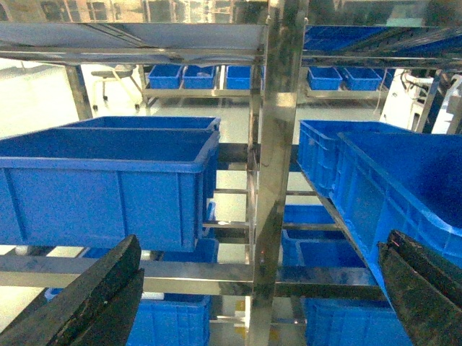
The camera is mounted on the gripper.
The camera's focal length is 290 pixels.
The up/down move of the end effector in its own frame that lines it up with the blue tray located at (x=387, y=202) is 18 cm down.
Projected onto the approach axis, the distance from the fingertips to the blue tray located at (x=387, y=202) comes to 29 cm.
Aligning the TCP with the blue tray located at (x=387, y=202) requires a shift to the right.
